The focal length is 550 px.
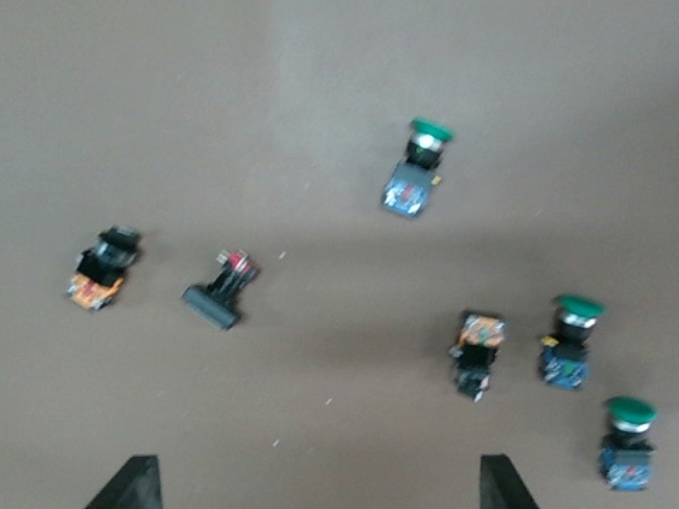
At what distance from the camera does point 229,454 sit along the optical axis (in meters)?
0.531

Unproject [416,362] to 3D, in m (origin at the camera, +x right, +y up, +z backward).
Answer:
(0.072, -0.101, -0.503)

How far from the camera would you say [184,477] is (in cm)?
53.8

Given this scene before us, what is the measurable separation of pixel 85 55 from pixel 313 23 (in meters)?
0.203

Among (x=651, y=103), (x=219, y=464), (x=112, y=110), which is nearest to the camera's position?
(x=651, y=103)

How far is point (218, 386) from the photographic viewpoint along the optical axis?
522 millimetres

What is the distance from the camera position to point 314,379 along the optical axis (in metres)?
0.514

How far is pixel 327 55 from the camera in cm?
47.4

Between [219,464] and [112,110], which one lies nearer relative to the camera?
[112,110]

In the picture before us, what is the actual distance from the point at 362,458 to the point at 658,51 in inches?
17.56

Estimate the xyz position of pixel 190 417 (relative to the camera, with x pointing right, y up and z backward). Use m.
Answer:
(-0.145, -0.159, -0.529)

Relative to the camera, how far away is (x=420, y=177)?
45.4cm

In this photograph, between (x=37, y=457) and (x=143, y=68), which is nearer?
(x=143, y=68)

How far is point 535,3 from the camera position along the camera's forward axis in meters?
0.454

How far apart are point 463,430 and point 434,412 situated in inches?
1.28

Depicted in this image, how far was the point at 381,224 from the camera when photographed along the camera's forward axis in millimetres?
489

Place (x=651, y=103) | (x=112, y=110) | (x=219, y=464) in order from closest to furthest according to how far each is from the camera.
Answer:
(x=651, y=103) < (x=112, y=110) < (x=219, y=464)

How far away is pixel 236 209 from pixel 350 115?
13.1 cm

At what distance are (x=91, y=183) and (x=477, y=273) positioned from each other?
35.9cm

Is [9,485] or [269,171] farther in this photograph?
[9,485]

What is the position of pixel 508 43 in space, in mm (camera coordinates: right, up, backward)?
(142, 177, -460)

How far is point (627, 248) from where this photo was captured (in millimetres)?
474

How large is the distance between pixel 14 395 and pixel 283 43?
16.74 inches
